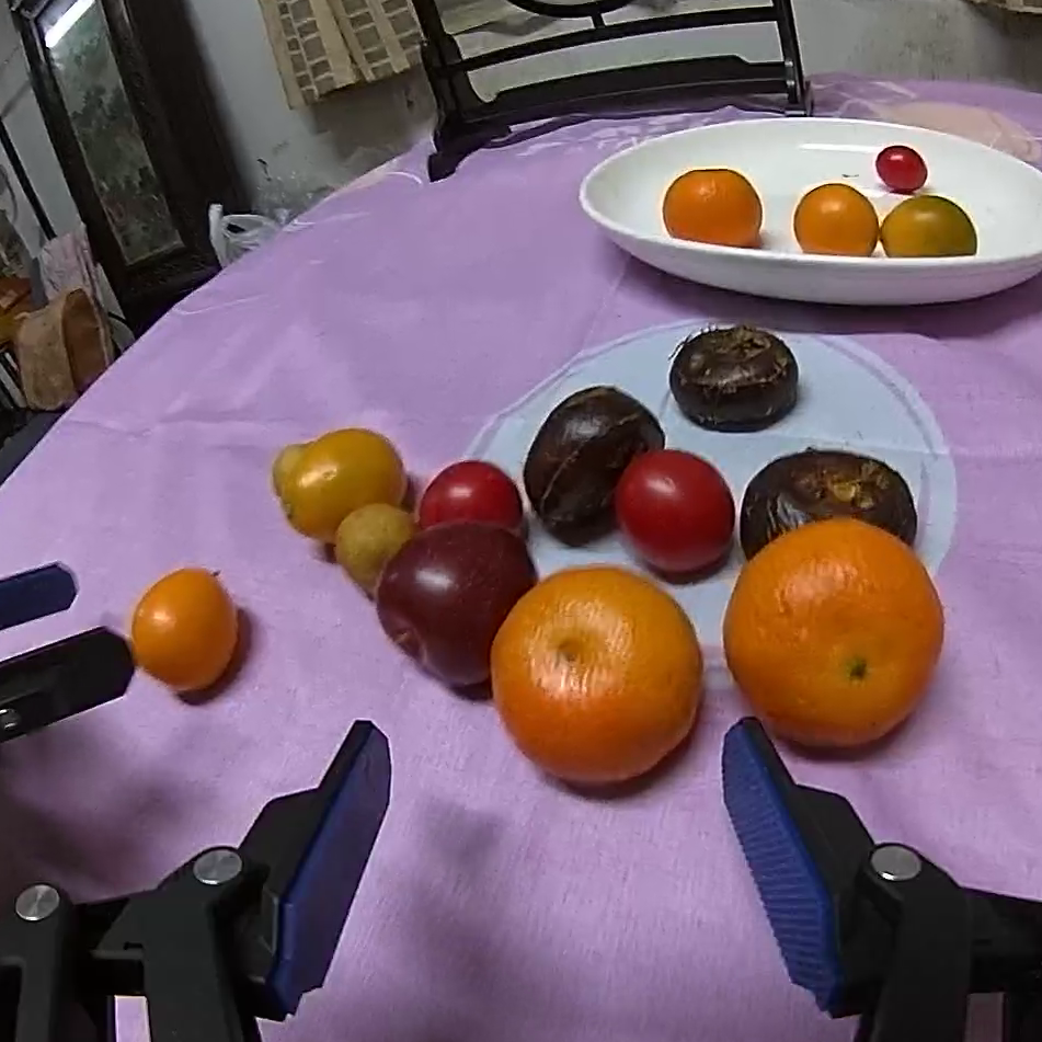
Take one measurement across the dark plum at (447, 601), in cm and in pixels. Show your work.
Actual size: about 3.6 cm
Opposite edges: (418, 663), (485, 521)
Apparent size = sqrt((485 - 418)^2 + (663 - 521)^2) = 157 px
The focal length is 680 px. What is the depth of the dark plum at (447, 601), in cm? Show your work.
Depth = focal length * actual size / apparent size = 680 * 3.6 / 157 = 15.6 cm
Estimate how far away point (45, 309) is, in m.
1.426
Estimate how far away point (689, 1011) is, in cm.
10.0
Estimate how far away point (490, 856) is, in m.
0.133
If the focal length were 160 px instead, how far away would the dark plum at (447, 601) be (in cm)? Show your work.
Depth = focal length * actual size / apparent size = 160 * 3.6 / 157 = 3.7 cm
